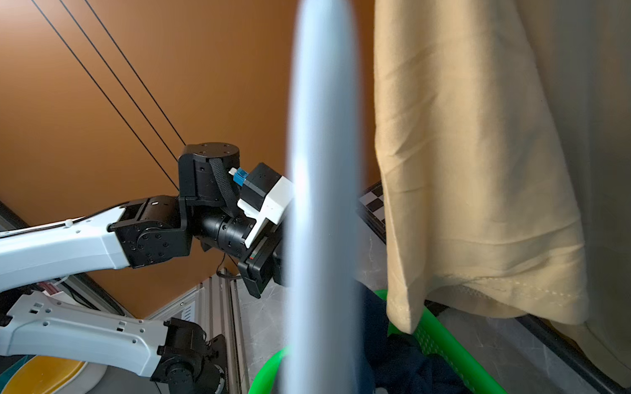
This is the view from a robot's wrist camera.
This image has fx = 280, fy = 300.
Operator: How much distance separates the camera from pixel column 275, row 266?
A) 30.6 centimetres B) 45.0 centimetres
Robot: A)
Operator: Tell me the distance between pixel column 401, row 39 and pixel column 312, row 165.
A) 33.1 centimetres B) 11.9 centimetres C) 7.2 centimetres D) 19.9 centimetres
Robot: C)
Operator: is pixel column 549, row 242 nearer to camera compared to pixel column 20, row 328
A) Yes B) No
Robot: A)
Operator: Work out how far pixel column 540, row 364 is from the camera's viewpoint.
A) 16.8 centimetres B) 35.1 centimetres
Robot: B)
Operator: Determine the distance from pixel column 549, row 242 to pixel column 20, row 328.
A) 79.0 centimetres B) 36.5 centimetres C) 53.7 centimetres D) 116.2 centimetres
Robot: C)
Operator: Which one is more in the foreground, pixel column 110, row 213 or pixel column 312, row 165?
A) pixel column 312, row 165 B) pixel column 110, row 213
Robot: A)
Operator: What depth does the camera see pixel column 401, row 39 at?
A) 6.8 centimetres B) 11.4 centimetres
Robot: B)
